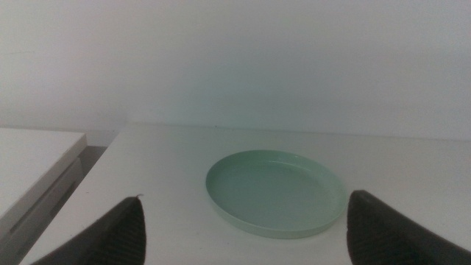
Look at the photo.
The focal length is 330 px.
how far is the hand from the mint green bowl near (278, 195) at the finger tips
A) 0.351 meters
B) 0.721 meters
A) 0.351 meters
